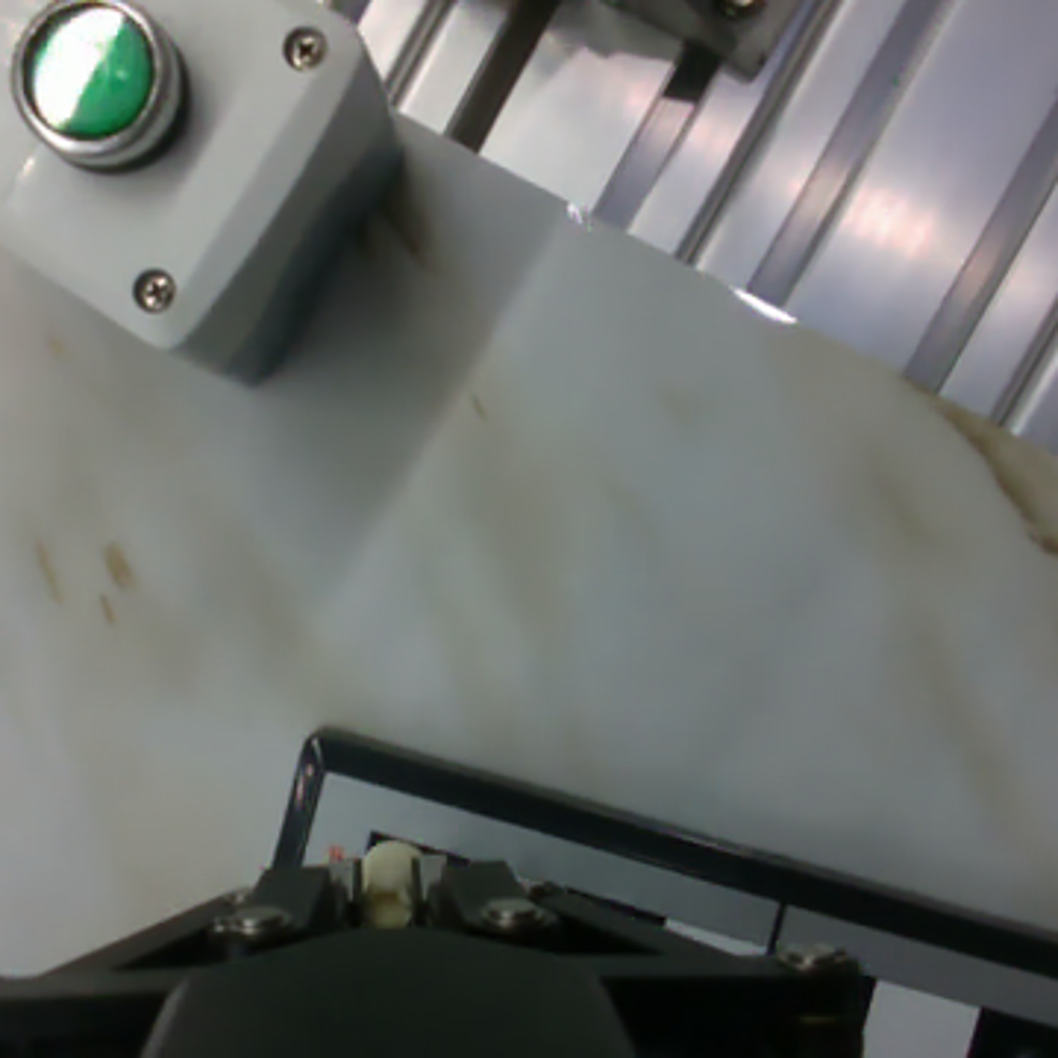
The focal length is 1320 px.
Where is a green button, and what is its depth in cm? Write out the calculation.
Location: (89, 57)
Endpoints: (27, 73), (154, 73)
Size in pixels = 154 − 27 = 127 px
Actual size ≈ 2.3 cm
Depth = focal length × actual size ÷ size in pixels = 1320 × 2.3 ÷ 127 = 23.9 cm
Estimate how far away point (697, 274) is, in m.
0.307
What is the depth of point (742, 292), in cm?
30.7
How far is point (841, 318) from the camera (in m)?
0.306
